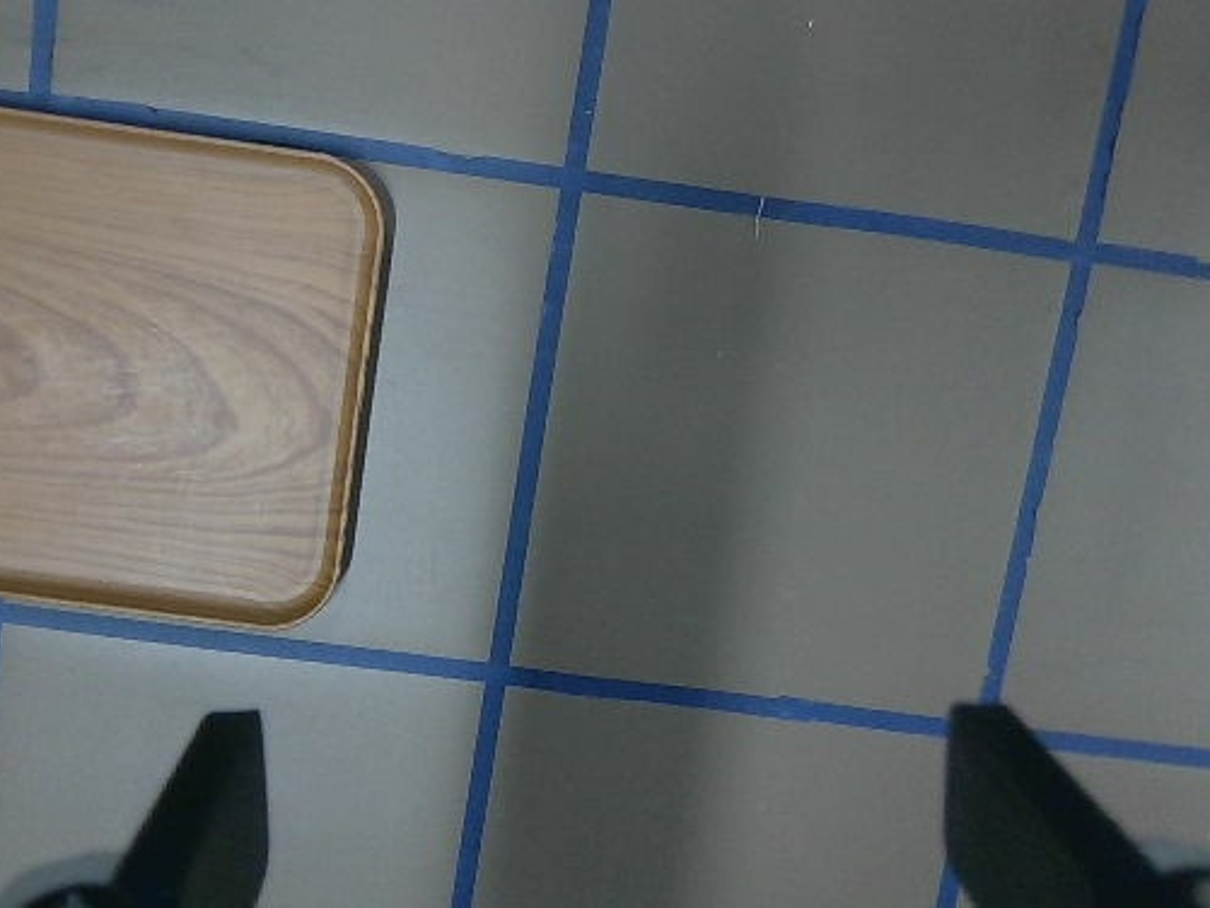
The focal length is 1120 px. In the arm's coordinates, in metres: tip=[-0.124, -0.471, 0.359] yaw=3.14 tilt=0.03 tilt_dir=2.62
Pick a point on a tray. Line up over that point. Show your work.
Tray: pixel (51, 358)
Where the gripper would land: (521, 364)
Gap right in the image ≈ -0.214 m
Gap up in the image ≈ 0.006 m
Image right, in the arm's axes = (cos(yaw), sin(yaw)) = (cos(3.14), sin(3.14)) = (-1.000, 0.002)
Image up, in the arm's axes = (-sin(yaw), cos(yaw)) = (-0.002, -1.000)
Move = gap right * image right + gap up * image up = -0.214 * (-1.000, 0.002) + 0.006 * (-0.002, -1.000) = (0.214, -0.006) m
Target = tip + move = (-0.124, -0.471) + (0.214, -0.006) = (0.090, -0.477) m
Distance to move = sqrt(0.214^2 + (-0.006)^2) = 0.214 m
Lined up before moving (within 0.02 m)? 0.214 >= 0.02, so no
